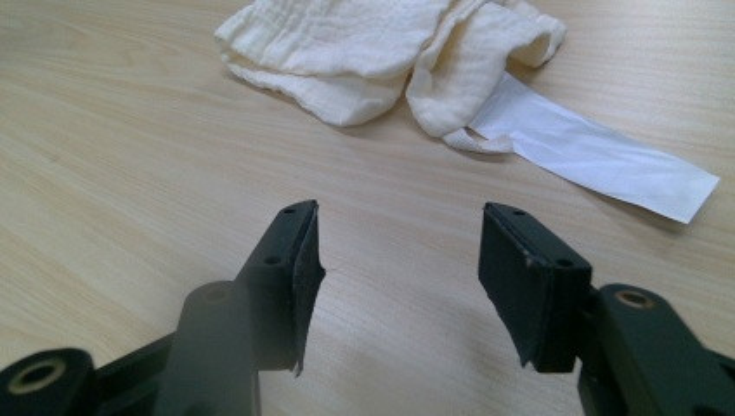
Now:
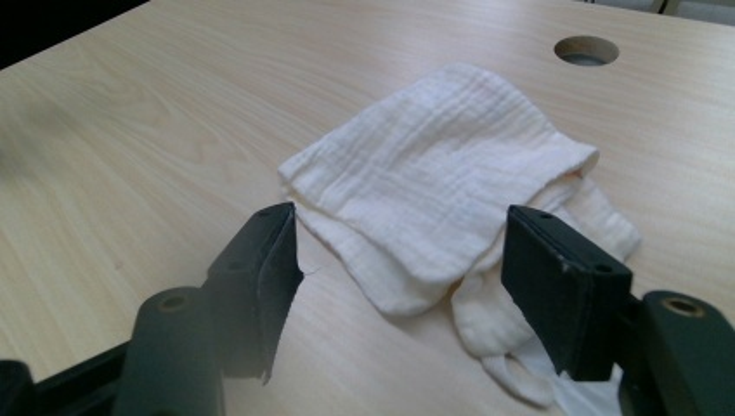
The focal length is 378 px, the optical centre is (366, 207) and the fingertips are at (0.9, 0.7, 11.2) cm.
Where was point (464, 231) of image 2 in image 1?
[406, 31]
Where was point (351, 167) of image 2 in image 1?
[288, 23]
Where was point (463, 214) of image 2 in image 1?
[403, 19]
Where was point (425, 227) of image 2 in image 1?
[369, 41]
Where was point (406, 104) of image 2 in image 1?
out of view
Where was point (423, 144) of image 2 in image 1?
out of view
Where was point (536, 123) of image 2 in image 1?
out of view
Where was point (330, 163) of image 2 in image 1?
[267, 22]
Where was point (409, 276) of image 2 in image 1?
[362, 80]
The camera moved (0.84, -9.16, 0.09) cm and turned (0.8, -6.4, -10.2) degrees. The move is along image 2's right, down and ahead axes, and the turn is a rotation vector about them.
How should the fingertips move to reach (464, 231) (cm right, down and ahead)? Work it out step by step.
Same point in image 1: (406, 31)
Lens distortion: small
Without the rotation = (406, 31) rotated by (-0.8, 6.4, 10.2) degrees = (480, 47)
Parallax in y = 47 - 231 = -184 px
Pixels from centre = 47 - 207 = -160 px
Depth = (focal length · move down - pixels from centre · move ahead) / parallax = (378 · (-9.16) - (-160) · 0.09) / (-184) = (-3462.48 - (-14.4)) / (-184) = -3448.08 / (-184) = 18.7 cm
Right of the camera = (x - centre x) · depth / focal length = (464 - 366) · 18.7 / 378 = 4.8 cm
Down from the camera = (y - centre y) · depth / focal length = (231 - 207) · 18.7 / 378 = 1.2 cm
From the fingertips = (right, down, depth) - fingertips = (4.8, 1.2, 18.7) - (0.9, 0.7, 11.2) = (3.9, 0.5, 7.5) cm
Between the fingers? no
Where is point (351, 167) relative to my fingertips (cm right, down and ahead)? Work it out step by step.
Same point in image 1: (288, 23)
Lens distortion: small
Without the rotation = (288, 23) rotated by (-0.8, 6.4, 10.2) degrees = (364, 25)
Parallax in y = 25 - 167 = -142 px
Pixels from centre = 25 - 207 = -182 px
Depth = (focal length · move down - pixels from centre · move ahead) / parallax = (378 · (-9.16) - (-182) · 0.09) / (-142) = (-3462.48 - (-16.38)) / (-142) = -3446.1 / (-142) = 24.3 cm
Right of the camera = (x - centre x) · depth / focal length = (351 - 366) · 24.3 / 378 = -1.0 cm
Down from the camera = (y - centre y) · depth / focal length = (167 - 207) · 24.3 / 378 = -2.6 cm
From the fingertips = (right, down, depth) - fingertips = (-1.0, -2.6, 24.3) - (0.9, 0.7, 11.2) = (-1.9, -3.3, 13.1) cm
Between the fingers? no
